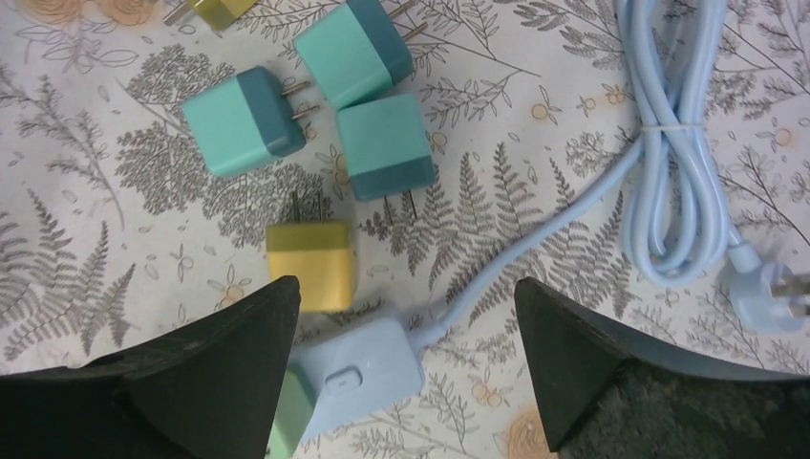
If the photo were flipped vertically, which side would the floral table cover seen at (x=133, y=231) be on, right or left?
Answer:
left
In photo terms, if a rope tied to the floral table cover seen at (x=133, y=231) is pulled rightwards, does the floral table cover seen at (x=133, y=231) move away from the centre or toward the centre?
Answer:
toward the centre
